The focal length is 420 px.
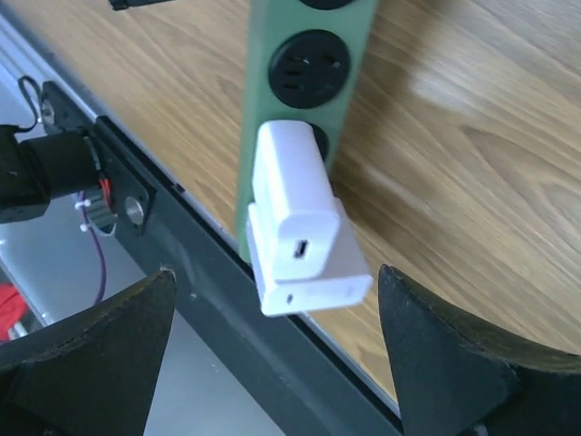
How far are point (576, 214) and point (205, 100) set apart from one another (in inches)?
9.67

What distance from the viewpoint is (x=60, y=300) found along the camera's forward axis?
700 millimetres

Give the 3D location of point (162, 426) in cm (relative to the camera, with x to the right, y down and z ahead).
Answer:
(-18.0, 29.4, 58.6)

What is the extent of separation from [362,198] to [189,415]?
0.409 m

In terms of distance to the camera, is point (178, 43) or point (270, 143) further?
point (178, 43)

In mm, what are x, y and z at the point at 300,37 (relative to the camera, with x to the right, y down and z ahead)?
(4, -70, 164)

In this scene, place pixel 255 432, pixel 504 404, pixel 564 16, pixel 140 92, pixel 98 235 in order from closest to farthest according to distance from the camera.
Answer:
pixel 504 404 → pixel 564 16 → pixel 140 92 → pixel 255 432 → pixel 98 235

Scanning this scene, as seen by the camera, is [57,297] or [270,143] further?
[57,297]

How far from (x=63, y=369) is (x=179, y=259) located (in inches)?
13.50

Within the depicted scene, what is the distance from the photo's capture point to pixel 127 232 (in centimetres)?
46.3

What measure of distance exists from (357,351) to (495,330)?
22.6 centimetres

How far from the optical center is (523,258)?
0.677 ft

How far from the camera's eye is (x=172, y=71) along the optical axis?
328 mm

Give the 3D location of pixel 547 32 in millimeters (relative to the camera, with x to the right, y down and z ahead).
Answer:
(104, -75, 170)

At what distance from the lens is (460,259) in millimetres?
228

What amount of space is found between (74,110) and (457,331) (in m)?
0.455

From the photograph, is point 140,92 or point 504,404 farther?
point 140,92

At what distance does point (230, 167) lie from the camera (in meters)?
0.323

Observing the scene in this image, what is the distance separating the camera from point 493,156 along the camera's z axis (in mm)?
200

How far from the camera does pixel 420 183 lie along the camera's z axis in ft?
0.749

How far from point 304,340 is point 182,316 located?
0.580 ft

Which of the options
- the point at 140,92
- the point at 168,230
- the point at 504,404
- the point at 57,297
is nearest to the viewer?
the point at 504,404

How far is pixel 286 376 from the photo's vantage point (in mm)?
366
